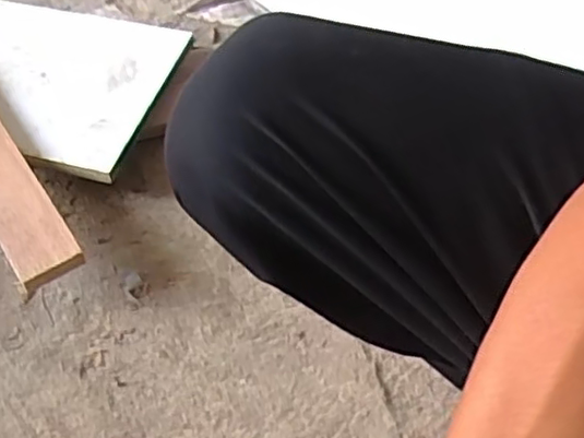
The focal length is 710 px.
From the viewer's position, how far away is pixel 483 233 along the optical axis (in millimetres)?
296

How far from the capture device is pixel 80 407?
0.558m

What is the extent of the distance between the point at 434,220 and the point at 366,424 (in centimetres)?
31.8

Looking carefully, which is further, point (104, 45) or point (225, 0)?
point (225, 0)

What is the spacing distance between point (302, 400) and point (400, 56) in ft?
1.102

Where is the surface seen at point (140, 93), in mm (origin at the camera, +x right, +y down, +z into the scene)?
(-157, -130, 727)

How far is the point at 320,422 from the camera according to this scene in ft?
1.865

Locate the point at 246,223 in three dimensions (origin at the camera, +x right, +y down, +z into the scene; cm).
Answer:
(-2.0, 0.2, 30.5)

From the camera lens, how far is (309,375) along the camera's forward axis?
0.591 m

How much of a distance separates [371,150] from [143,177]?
455mm

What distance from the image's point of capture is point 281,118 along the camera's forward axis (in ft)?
0.968

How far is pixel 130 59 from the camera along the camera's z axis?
0.761 m

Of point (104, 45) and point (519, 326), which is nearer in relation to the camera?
point (519, 326)

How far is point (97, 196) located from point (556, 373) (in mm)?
530

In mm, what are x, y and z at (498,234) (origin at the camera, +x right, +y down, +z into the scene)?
(83, 6, 296)

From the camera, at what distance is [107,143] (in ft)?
2.234

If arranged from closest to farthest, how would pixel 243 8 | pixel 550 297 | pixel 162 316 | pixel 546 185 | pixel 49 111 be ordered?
pixel 550 297
pixel 546 185
pixel 162 316
pixel 49 111
pixel 243 8

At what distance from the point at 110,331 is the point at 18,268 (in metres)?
0.096

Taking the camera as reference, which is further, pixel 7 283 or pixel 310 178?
pixel 7 283

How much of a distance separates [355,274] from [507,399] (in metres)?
0.085

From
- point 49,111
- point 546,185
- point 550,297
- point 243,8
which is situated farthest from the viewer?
point 243,8

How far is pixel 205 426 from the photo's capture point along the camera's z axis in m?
0.560

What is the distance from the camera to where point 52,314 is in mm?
610
